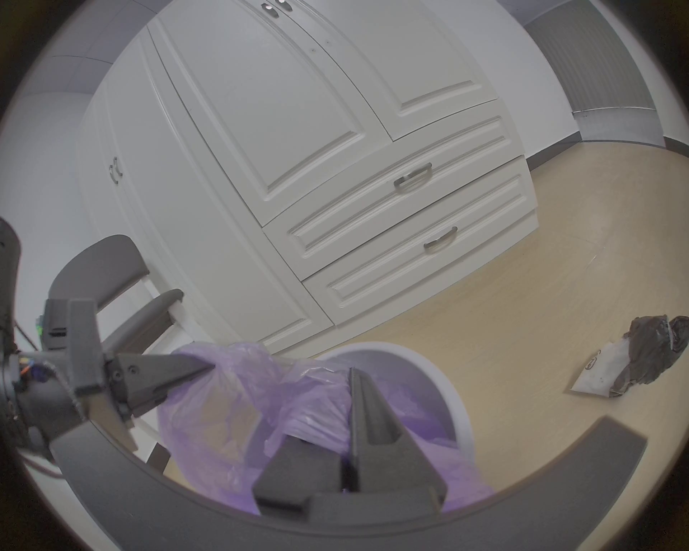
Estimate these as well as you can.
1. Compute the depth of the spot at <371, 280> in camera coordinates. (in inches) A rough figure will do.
around 20 inches
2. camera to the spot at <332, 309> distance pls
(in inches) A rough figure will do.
around 22 inches
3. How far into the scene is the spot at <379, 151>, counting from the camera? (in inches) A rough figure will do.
around 15 inches
